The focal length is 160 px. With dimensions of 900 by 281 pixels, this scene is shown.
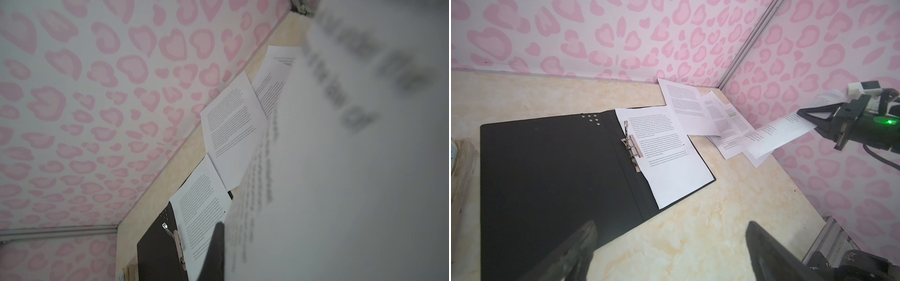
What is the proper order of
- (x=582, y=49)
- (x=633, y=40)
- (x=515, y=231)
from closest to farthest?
1. (x=515, y=231)
2. (x=582, y=49)
3. (x=633, y=40)

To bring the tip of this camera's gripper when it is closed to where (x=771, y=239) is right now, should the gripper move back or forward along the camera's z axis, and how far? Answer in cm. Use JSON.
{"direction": "back", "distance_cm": 2.0}

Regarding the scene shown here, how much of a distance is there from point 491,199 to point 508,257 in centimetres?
9.6

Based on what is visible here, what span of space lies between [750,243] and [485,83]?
0.595 m

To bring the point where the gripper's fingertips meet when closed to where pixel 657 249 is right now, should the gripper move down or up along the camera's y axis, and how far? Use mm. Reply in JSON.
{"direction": "down", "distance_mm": 154}

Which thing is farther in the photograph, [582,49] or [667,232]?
[582,49]

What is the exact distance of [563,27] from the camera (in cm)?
42.3

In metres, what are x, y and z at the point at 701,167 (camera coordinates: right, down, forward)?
(0.096, 0.078, 0.486)

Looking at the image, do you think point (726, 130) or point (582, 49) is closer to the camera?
point (582, 49)

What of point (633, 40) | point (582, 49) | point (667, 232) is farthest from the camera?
point (633, 40)

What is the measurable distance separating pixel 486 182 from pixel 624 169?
9.27 inches

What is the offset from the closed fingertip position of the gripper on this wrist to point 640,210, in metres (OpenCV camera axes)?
(-0.063, 0.093, 0.250)

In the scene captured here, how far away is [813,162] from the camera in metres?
0.635

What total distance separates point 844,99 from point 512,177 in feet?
2.344

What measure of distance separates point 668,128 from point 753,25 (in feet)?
2.017

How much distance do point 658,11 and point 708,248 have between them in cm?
64.0

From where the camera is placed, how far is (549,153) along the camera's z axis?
1.115 ft

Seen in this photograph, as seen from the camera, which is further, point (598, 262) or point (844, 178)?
point (844, 178)

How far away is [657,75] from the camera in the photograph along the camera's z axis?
2.221 ft

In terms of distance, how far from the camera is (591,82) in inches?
20.33

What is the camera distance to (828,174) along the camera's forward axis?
1.981 ft

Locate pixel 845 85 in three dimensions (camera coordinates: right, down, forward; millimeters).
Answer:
(605, -177, 540)

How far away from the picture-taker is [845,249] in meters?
0.523

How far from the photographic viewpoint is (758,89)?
768 millimetres

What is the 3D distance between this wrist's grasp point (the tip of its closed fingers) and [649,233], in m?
0.270

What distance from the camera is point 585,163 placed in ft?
1.170

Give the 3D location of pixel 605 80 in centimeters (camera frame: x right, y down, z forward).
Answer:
(-22.8, -19.6, 55.3)
